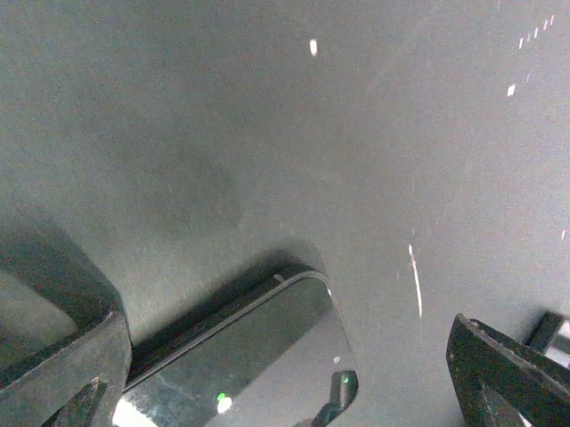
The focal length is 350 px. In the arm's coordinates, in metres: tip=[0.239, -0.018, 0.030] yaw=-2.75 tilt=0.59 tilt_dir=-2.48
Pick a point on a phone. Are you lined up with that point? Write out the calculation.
Phone: at (270, 360)
Going straight down, the gripper lands at: (251, 301)
Offset right in the picture: about 0.007 m
Offset up in the picture: about -0.028 m
Picture right, in the arm's axes = (cos(yaw), sin(yaw)) = (cos(-2.75), sin(-2.75)) = (-0.924, -0.382)
Picture up, in the arm's axes = (-sin(yaw), cos(yaw)) = (0.382, -0.924)
Move = offset right * picture right + offset up * picture up = 0.007 * (-0.924, -0.382) + (-0.028) * (0.382, -0.924) = (-0.017, 0.023) m
Target = tip + move = (0.239, -0.018) + (-0.017, 0.023) = (0.222, 0.005) m
Distance to move = sqrt((-0.017)^2 + 0.023^2) = 0.029 m
Lined up (within 0.02 m)? 0.029 >= 0.02, so no
